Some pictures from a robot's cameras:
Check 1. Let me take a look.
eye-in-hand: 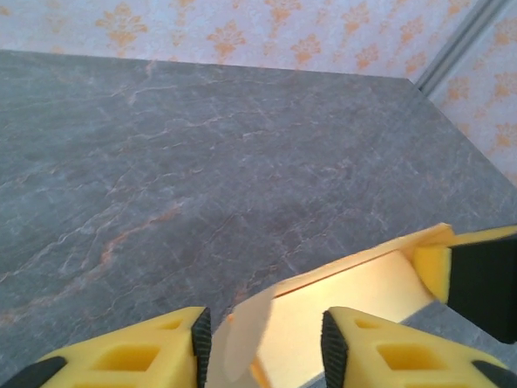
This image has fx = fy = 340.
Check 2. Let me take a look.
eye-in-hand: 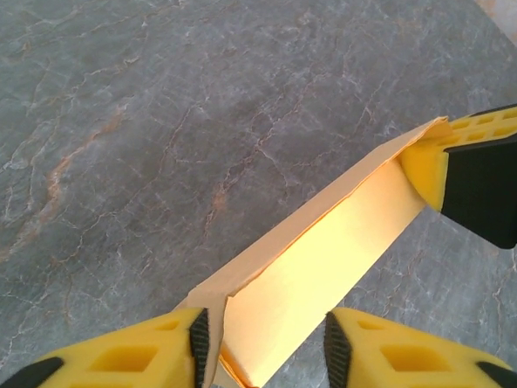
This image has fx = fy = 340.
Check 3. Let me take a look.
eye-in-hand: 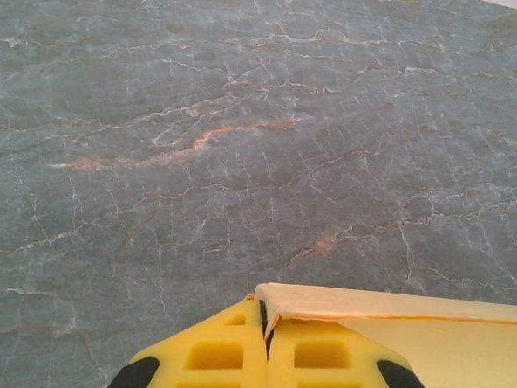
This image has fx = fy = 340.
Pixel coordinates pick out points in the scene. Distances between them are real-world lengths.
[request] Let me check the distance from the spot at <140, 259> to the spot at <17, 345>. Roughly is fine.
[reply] Between the spot at <140, 259> and the spot at <17, 345>, the distance is 3 inches.
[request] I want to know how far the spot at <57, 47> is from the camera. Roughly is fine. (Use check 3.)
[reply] The depth of the spot at <57, 47> is 10 inches.
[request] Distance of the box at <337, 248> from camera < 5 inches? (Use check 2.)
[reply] No.
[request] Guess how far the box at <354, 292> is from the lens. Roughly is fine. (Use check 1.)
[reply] The distance from the camera to the box at <354, 292> is 7 inches.
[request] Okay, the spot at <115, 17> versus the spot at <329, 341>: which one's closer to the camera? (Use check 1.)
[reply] Looking at the spot at <115, 17> and the spot at <329, 341>, what sits nearer the lens is the spot at <329, 341>.
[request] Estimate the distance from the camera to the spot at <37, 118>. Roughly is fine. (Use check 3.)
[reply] From where the picture was taken, the spot at <37, 118> is about 9 inches away.
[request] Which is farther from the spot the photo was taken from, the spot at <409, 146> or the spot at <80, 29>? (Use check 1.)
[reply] Out of the spot at <409, 146> and the spot at <80, 29>, the one further from the camera is the spot at <409, 146>.
